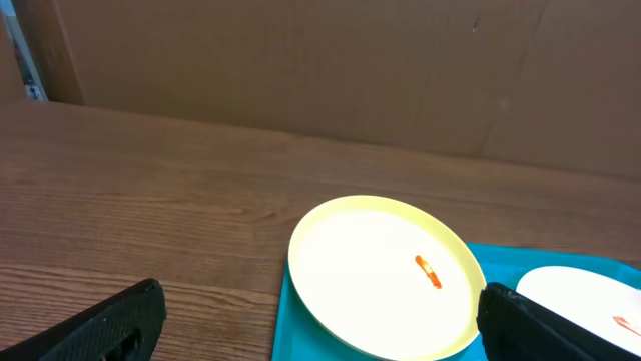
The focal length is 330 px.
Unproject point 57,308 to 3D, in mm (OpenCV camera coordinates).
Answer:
(-213, 102, 259)

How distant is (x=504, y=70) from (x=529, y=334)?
582mm

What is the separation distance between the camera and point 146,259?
31.3 cm

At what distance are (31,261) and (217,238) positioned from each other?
6.44 inches

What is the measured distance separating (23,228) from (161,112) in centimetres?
33.6

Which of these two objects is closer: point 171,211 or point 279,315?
point 279,315

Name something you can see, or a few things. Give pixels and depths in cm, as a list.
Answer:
- yellow-green plate [371, 271]: 32.3 cm

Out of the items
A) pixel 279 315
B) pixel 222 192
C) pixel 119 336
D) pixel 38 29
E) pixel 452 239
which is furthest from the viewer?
pixel 38 29

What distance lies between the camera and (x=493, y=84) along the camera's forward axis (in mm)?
558

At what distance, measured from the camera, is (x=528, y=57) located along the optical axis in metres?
0.533

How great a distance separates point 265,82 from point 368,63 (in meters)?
0.179

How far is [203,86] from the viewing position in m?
0.581

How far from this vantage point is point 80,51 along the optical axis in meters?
0.561

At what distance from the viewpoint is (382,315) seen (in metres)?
0.282

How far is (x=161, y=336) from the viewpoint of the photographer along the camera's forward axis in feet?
0.820

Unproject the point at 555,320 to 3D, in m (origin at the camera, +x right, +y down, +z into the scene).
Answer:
(0.050, 0.030, 0.070)

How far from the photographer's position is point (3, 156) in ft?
1.418

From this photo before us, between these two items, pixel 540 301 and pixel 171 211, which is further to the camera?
pixel 171 211
